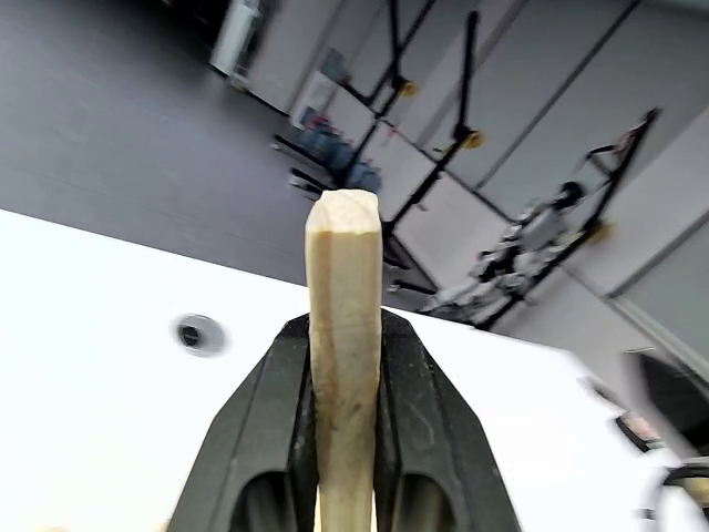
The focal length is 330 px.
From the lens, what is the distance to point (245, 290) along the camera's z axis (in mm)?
457

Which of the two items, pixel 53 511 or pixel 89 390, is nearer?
pixel 53 511

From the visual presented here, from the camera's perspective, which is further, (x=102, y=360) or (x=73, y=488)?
(x=102, y=360)

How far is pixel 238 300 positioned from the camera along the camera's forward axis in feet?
1.421

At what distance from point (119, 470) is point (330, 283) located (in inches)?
10.61

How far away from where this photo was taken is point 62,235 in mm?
353

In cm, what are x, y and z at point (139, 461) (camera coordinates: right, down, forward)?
(-15.8, 12.6, 24.7)

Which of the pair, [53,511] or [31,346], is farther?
[31,346]

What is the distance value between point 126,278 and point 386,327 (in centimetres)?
37.7

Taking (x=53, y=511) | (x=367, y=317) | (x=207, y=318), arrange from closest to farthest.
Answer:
(x=367, y=317) < (x=53, y=511) < (x=207, y=318)

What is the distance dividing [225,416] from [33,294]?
0.345 meters

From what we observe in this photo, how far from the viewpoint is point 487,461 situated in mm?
55

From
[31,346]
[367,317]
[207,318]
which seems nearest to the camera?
[367,317]

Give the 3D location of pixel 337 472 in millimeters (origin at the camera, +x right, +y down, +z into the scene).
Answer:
(-4, 39, 72)

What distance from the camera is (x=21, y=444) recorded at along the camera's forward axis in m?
0.215

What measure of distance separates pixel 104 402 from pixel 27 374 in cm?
5.6

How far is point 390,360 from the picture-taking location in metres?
0.071

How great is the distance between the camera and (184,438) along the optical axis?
277mm

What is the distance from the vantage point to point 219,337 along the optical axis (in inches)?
14.68

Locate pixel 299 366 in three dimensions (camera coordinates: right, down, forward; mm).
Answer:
(-11, 16, 70)

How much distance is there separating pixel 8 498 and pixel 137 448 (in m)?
0.075

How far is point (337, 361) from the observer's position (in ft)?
0.211

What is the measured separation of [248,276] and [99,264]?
0.173m
